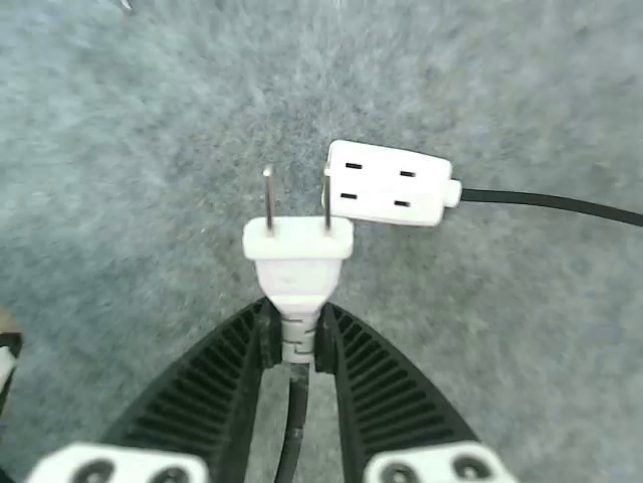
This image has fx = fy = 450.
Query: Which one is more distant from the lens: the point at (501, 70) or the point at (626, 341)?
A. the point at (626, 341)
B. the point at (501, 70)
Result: A
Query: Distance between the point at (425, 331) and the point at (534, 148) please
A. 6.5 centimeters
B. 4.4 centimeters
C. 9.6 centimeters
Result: C
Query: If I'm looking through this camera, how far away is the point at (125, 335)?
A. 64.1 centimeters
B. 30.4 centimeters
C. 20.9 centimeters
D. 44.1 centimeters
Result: C
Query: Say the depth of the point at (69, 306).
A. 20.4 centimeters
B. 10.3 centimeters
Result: A
